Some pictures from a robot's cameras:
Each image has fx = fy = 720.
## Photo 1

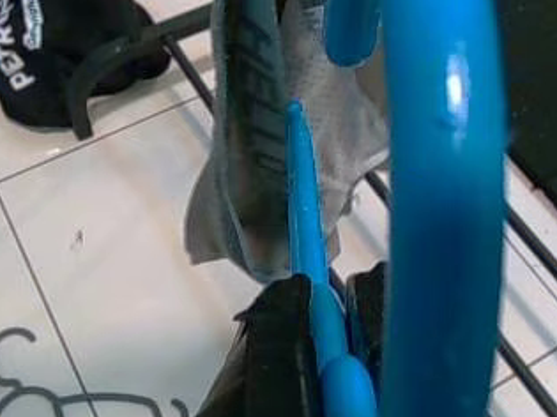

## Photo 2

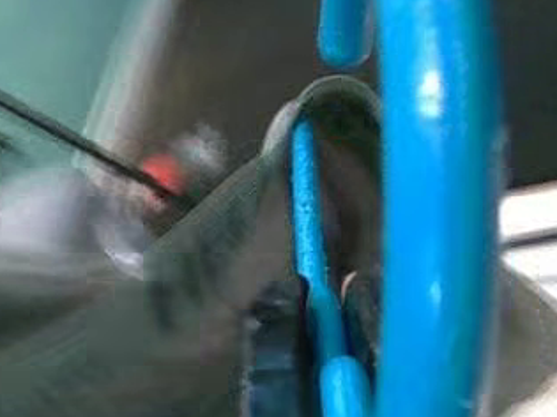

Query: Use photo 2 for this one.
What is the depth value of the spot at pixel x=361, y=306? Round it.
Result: Approximately 9 cm.
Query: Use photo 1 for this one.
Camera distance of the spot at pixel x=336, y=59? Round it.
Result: 10 cm, roughly.
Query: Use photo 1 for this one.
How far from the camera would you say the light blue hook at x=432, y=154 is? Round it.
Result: Estimated at 5 cm.
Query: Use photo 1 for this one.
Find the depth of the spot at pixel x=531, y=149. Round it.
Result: 95 cm from the camera.
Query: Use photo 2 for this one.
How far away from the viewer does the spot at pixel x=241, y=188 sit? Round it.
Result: It's 14 cm away.
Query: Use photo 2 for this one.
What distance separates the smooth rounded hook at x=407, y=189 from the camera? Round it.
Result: About 5 cm.
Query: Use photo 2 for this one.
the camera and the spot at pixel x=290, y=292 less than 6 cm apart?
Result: No.
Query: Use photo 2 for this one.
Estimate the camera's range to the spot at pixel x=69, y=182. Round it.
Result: 114 cm.
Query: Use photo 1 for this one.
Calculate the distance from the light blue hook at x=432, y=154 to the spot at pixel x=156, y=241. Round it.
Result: Somewhere around 87 cm.
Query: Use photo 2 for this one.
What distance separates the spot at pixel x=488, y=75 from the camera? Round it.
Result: Roughly 5 cm.
